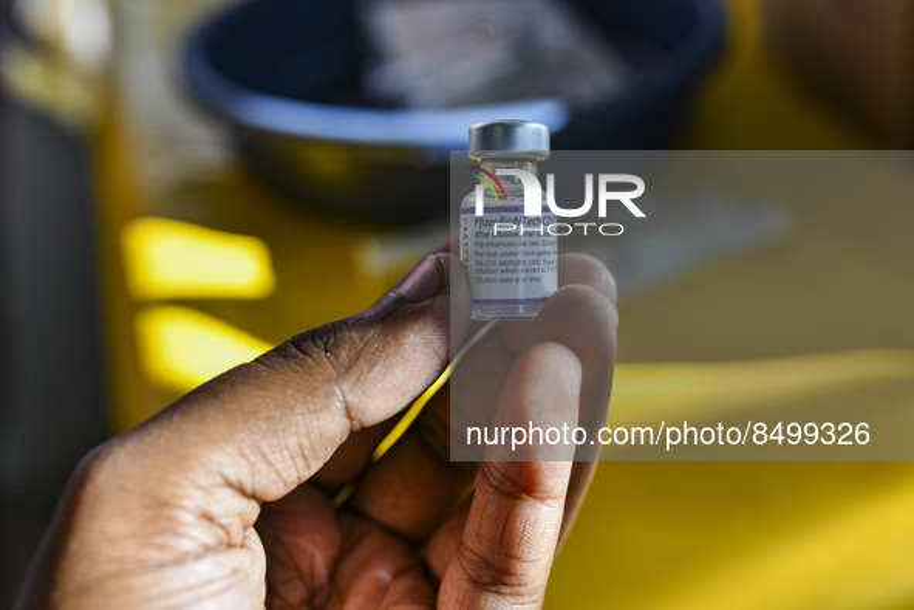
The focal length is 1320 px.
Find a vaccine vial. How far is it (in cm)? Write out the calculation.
Pixel: (508, 223)
Edges: (506, 121), (511, 318)
Size in pixels = sqrt((511 - 506)**2 + (318 - 121)**2) = 197 px
Real size ~ 3.3 cm
Depth = focal length * real size / size in pixels = 1320 * 3.3 / 197 = 22.1 cm
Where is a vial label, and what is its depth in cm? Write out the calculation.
Pixel: (511, 259)
Edges: (474, 209), (537, 310)
Size in pixels = sqrt((537 - 474)**2 + (310 - 209)**2) = 119 px
Real size ~ 2.0 cm
Depth = focal length * real size / size in pixels = 1320 * 2.0 / 119 = 22.2 cm
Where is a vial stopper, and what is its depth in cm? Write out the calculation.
Pixel: (509, 138)
Edges: (470, 138), (548, 140)
Size in pixels = sqrt((548 - 470)**2 + (140 - 138)**2) = 78 px
Real size ~ 1.3 cm
Depth = focal length * real size / size in pixels = 1320 * 1.3 / 78 = 22.0 cm
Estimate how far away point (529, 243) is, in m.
0.220
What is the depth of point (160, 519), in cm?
22.5
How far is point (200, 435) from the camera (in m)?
0.224
